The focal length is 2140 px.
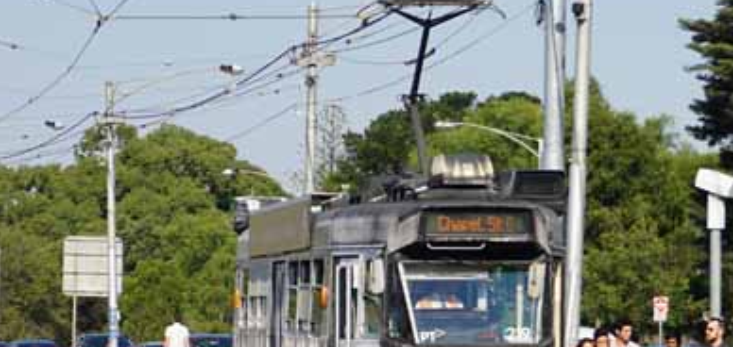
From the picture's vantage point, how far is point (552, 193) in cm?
2343

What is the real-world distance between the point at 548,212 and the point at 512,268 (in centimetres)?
82

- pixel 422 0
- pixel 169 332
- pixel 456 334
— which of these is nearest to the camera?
pixel 456 334

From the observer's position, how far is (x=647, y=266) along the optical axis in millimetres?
79490

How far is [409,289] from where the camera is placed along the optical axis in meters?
22.0

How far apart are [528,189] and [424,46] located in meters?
4.81

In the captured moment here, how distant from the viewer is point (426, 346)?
21620 mm

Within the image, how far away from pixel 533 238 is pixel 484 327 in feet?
3.44

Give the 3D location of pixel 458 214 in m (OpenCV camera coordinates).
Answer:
(0.94, 0.42, 22.00)

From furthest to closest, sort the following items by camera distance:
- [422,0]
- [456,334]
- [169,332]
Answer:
[169,332]
[422,0]
[456,334]

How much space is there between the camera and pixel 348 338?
888 inches

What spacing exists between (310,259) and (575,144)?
5.23 m

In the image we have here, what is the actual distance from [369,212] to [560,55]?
20.6 feet

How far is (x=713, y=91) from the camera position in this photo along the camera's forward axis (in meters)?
77.8

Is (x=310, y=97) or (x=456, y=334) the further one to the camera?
(x=310, y=97)

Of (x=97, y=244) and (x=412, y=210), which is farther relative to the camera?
(x=97, y=244)

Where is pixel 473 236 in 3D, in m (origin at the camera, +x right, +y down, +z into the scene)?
(1.09, 0.65, 21.94)

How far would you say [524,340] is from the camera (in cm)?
2188

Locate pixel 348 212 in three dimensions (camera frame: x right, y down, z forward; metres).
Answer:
(-0.19, 0.42, 23.05)

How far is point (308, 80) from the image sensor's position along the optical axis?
51.7 m

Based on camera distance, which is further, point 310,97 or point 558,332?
point 310,97

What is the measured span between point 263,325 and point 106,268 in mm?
32323

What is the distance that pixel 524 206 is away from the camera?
22.2 m
